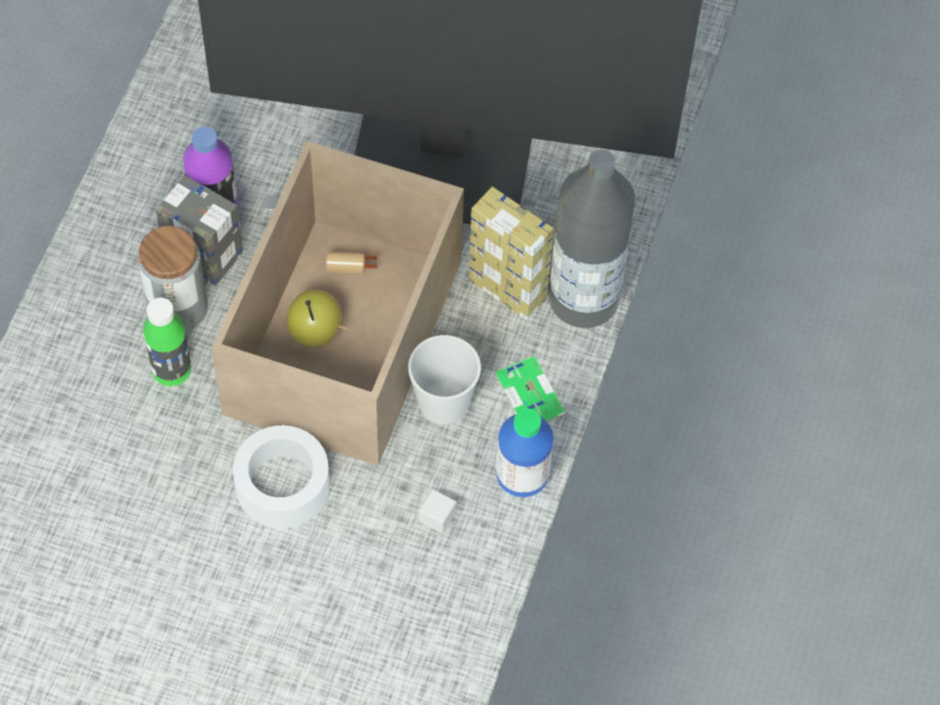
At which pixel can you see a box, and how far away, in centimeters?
[205,225], 277.0 centimeters

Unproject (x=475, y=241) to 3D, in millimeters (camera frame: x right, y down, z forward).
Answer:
(7, -133, 2779)

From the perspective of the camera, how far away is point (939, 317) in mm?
3821

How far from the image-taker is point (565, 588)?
3.579m

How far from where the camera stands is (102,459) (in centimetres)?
274.5

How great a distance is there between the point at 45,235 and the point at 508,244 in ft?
4.473

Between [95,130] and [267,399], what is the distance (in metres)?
1.401

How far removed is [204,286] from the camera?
279.1 cm

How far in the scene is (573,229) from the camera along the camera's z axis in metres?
2.655

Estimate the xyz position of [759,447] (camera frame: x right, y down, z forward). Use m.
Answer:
(0.465, 0.152, 3.701)

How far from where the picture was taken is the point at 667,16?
2.601 m

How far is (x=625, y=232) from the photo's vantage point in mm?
2675

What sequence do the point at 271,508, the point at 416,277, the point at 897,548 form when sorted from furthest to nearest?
the point at 897,548 → the point at 416,277 → the point at 271,508

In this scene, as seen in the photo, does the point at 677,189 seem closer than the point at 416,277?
No

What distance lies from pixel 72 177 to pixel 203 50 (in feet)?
3.121

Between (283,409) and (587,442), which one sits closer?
(283,409)

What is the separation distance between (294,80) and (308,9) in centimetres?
15.1

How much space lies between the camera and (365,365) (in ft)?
9.212
